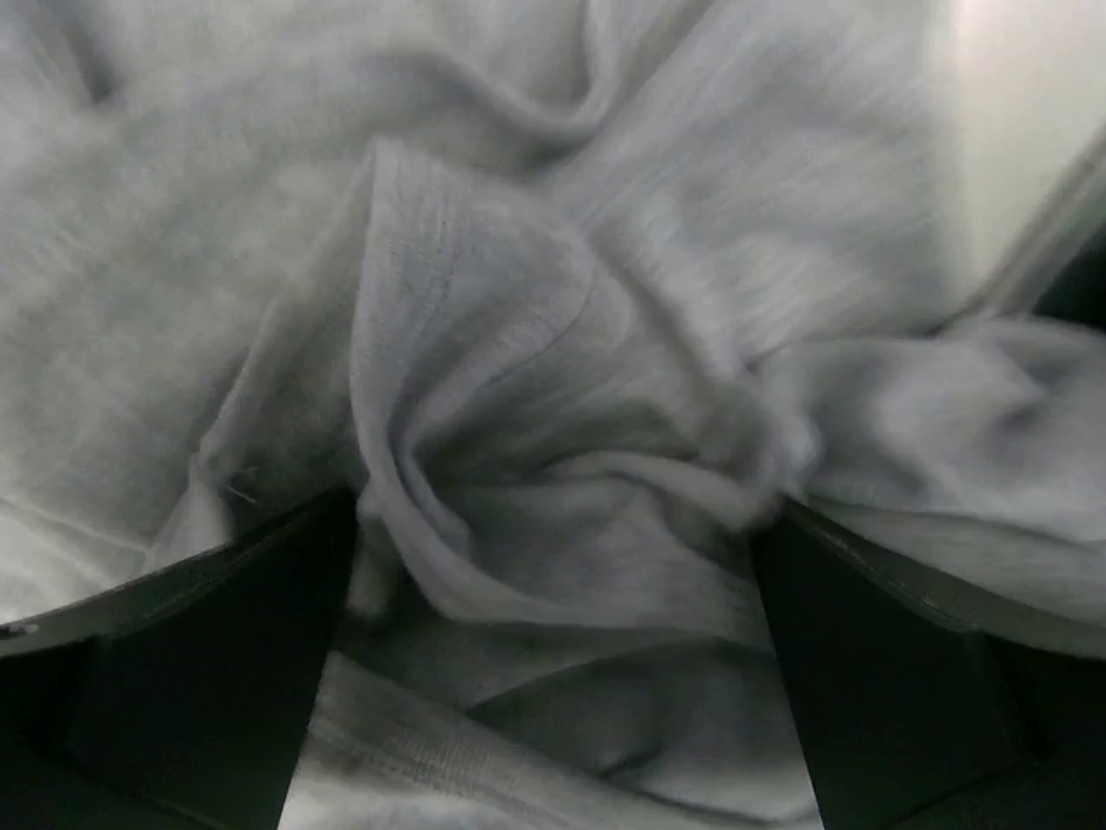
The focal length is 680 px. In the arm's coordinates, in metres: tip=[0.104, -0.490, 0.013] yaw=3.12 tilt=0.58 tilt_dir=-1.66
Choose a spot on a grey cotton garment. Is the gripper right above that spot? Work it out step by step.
Grey cotton garment: pixel (574, 280)
Where the gripper would land: (549, 503)
Gap right in the image ≈ 0.004 m
Gap up in the image ≈ 0.050 m
Image right, in the arm's axes = (cos(yaw), sin(yaw)) = (cos(3.12), sin(3.12)) = (-1.000, 0.022)
Image up, in the arm's axes = (-sin(yaw), cos(yaw)) = (-0.022, -1.000)
Move = gap right × image right + gap up × image up = 0.004 × (-1.000, 0.022) + 0.050 × (-0.022, -1.000) = (-0.005, -0.050) m
New position = tip + move = (0.104, -0.490) + (-0.005, -0.050) = (0.099, -0.540) m
Distance to move = √((-0.005)² + (-0.050)²) = 0.050 m
Lined up (within 0.02 m)? 0.050 ≥ 0.02, so no
